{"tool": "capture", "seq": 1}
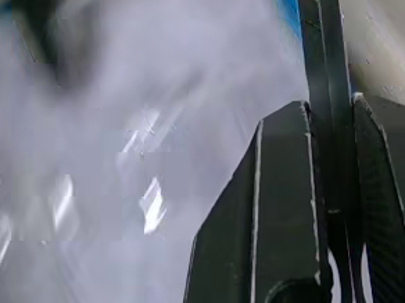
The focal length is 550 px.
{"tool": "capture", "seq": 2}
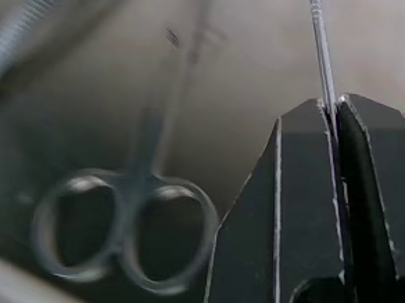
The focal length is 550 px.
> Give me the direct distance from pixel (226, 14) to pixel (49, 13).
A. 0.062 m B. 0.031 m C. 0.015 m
A. 0.062 m
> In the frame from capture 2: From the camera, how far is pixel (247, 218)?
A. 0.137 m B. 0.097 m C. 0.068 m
C. 0.068 m
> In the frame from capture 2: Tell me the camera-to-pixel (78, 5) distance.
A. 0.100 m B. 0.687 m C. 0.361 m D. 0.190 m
D. 0.190 m
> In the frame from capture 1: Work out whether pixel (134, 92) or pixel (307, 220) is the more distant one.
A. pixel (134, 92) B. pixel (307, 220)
A. pixel (134, 92)
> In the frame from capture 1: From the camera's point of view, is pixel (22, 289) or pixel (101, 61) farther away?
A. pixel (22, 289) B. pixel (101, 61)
B. pixel (101, 61)
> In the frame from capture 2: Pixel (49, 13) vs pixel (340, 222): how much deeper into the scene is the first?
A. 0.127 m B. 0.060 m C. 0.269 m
A. 0.127 m
